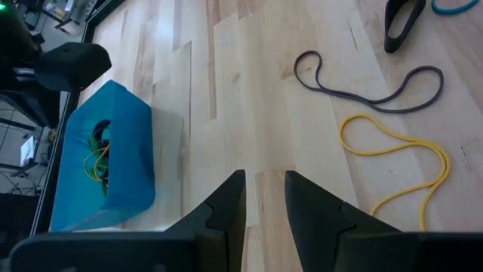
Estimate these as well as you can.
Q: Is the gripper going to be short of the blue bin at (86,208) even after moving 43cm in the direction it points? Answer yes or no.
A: No
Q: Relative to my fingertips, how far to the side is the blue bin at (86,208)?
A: Left by 9.2in
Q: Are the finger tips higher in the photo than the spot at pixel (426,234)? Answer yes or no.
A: Yes
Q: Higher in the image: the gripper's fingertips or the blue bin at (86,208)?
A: The gripper's fingertips
